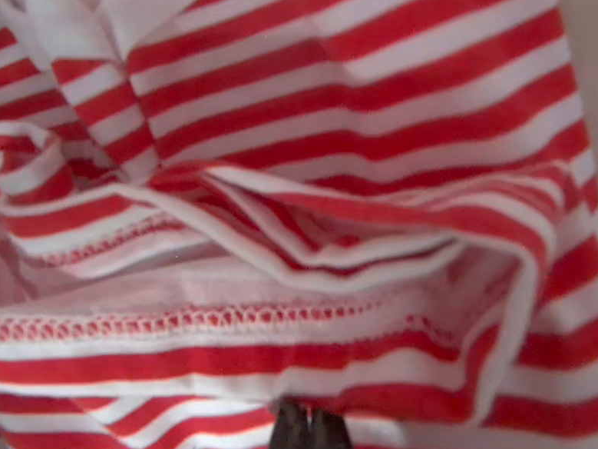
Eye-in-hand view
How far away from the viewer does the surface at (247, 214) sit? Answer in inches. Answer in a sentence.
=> Relative to the camera, the surface at (247, 214) sits at a depth of 4.2 inches.
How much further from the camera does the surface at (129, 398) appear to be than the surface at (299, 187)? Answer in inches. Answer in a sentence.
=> From the viewpoint, the surface at (129, 398) is farther than the surface at (299, 187) by approximately 1.4 inches.
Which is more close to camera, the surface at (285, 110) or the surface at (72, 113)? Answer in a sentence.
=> Comparing the surface at (285, 110) with the surface at (72, 113), the nearer to the camera is the surface at (285, 110).
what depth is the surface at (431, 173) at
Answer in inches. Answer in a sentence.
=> Relative to the camera, the surface at (431, 173) sits at a depth of 3.8 inches.
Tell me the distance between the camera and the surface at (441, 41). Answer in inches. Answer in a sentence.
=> The surface at (441, 41) appears at a camera distance of 3.4 inches.
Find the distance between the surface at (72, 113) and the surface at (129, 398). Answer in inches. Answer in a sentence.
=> The 3D distance between the surface at (72, 113) and the surface at (129, 398) comes to 2.7 inches.
